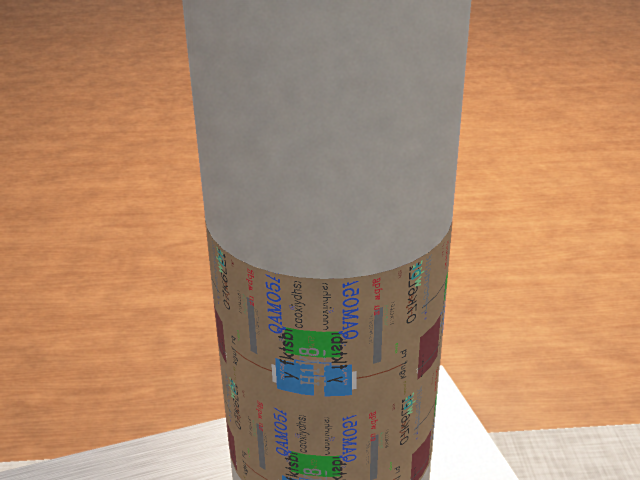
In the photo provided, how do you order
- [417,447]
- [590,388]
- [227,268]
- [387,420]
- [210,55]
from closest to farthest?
[210,55], [227,268], [387,420], [417,447], [590,388]

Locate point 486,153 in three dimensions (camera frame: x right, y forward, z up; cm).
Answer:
(49.7, 246.8, 25.8)

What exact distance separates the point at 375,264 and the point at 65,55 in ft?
10.506

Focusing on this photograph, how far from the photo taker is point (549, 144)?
98.91 inches

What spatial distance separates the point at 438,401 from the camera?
43.1 cm

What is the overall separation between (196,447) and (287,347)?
154 mm

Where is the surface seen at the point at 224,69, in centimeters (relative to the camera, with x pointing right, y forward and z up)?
(-2.7, 23.3, 4.8)

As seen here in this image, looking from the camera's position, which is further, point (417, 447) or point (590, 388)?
point (590, 388)

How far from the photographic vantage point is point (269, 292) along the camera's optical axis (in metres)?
0.268

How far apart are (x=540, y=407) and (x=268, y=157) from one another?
145.0 cm

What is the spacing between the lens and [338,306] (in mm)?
265

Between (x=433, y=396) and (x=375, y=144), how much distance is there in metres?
0.125

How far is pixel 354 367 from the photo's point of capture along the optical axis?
0.918 ft

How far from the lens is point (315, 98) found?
22.6 centimetres

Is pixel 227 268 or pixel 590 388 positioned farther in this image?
pixel 590 388

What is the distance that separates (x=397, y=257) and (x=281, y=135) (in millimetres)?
57

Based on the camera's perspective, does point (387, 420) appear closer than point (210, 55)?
No

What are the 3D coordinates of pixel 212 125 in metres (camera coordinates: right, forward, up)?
(-0.032, 0.249, 0.034)

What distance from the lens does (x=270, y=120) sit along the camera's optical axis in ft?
0.764

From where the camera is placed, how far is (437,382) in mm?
324

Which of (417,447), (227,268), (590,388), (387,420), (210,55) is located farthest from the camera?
(590,388)

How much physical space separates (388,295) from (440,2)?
0.093 m

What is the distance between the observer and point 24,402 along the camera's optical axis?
1.610 metres
